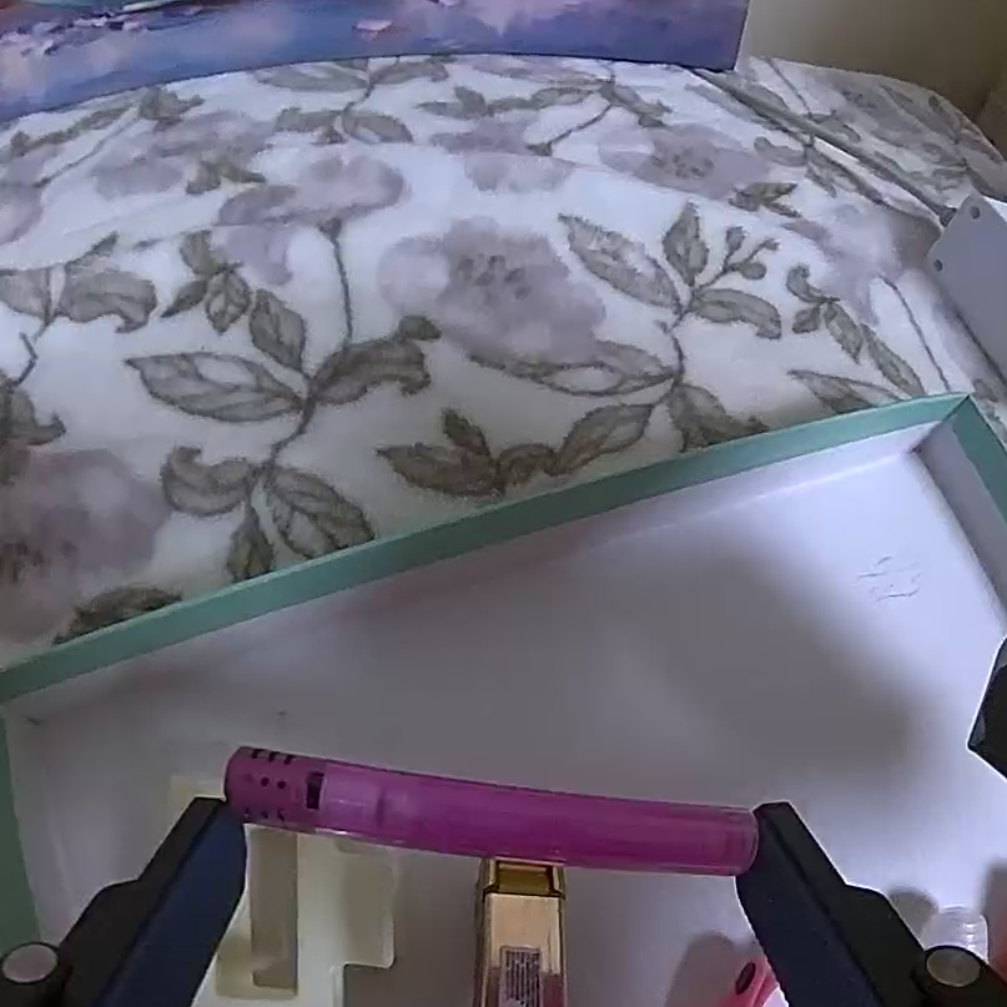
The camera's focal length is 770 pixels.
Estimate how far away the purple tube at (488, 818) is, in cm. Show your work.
True size ≈ 1.1 cm
Edges: (484, 858), (493, 783)
Apparent size = √((493 − 484)² + (858 − 783)²) = 76 px
Depth = focal length × true size / apparent size = 770 × 1.1 / 76 = 11.1 cm
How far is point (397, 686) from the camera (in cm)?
18.1
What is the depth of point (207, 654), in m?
0.173
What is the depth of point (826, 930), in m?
0.077
